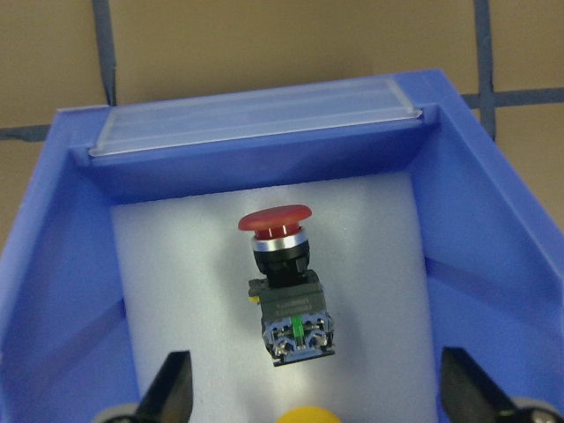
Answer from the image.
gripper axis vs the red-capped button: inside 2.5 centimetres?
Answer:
no
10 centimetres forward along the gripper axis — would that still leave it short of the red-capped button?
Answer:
no
